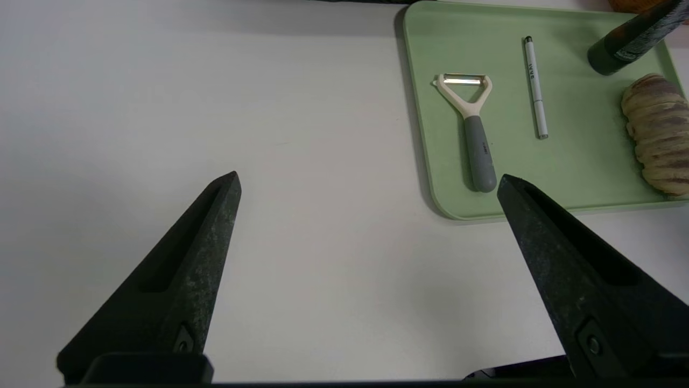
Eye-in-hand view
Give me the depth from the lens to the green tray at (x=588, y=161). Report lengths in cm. The range from the camera to the green tray at (x=588, y=161) is 41.0 cm.
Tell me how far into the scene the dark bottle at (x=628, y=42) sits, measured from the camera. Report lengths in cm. Measured from the camera, the dark bottle at (x=628, y=42) is 40.3 cm away.
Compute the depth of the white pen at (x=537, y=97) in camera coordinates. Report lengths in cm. The distance from the camera to the white pen at (x=537, y=97) is 41.3 cm.
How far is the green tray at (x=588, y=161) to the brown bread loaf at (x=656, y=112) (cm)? The straight-line distance between the green tray at (x=588, y=161) and the brown bread loaf at (x=656, y=112) is 9.5 cm.
